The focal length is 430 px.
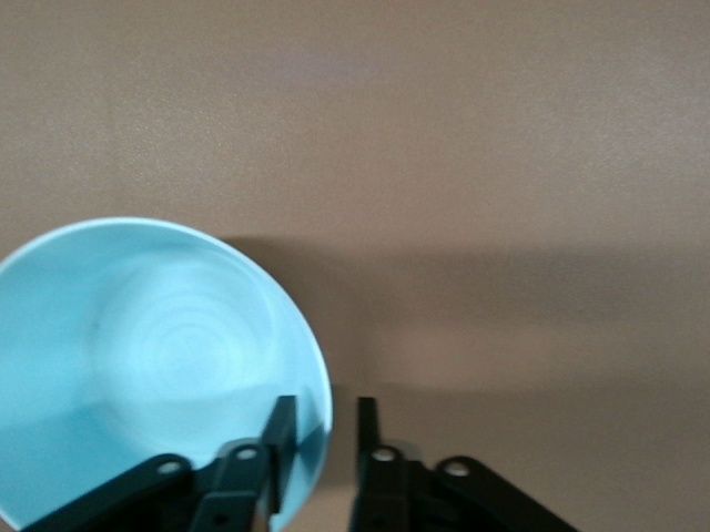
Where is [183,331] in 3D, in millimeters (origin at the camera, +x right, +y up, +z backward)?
(-70, -26, -171)

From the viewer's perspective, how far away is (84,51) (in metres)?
0.16

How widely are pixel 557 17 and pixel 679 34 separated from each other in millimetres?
46

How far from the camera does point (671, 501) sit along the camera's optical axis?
18.2 centimetres

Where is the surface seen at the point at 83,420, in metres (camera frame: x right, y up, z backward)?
(-0.107, -0.060, -0.166)

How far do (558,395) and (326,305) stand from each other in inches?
4.07

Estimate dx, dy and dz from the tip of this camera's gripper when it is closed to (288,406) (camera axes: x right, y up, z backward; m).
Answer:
(-0.014, 0.011, 0.012)

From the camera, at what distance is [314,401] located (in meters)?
0.15

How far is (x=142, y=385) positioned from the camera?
173 millimetres

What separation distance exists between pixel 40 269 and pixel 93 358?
45 millimetres

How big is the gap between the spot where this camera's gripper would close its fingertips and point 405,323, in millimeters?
49

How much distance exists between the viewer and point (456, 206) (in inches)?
6.65

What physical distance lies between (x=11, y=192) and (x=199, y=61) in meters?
0.09

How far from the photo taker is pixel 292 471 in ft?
0.48

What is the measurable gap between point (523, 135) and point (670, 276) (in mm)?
83

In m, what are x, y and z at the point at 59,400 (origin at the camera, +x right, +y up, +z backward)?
(-0.113, -0.050, -0.160)

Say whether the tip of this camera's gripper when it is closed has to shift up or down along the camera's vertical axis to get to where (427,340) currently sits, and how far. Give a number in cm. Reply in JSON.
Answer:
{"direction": "up", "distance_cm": 3.0}

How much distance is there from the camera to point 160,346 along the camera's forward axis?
0.17 metres

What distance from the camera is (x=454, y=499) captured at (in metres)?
0.10

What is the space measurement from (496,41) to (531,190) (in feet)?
0.19

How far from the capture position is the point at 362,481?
0.11 m

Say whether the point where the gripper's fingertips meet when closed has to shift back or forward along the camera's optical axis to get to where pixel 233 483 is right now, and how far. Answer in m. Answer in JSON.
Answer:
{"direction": "back", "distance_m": 0.059}
